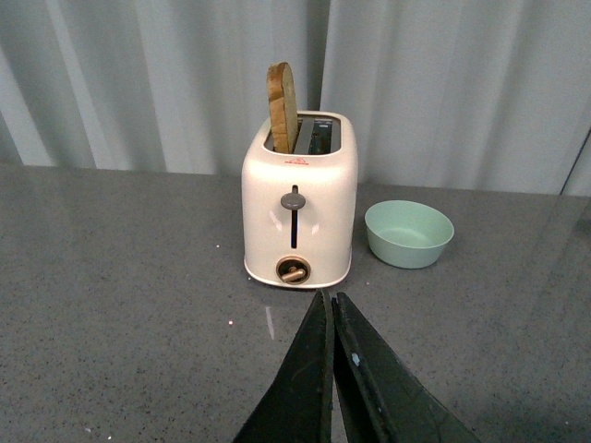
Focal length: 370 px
Along the camera's viewing axis, point [274, 182] is 36.6 cm out.
Relative to point [67, 413], point [487, 121] is further back by 31.5 cm.
Point [185, 294] is at a depth of 44.5 cm.
Measured from the camera, the closer of point [226, 389] and point [378, 130] is point [226, 389].
The vector from point [487, 121] to point [375, 62] has a length of 22.3 cm.
The real-world distance between point [274, 182] and point [185, 294] is approximately 18.7 cm.
The z-distance from the camera to point [375, 62] is 58.9 cm.
The distance of point [67, 413] from point [378, 130] is about 59.1 cm.
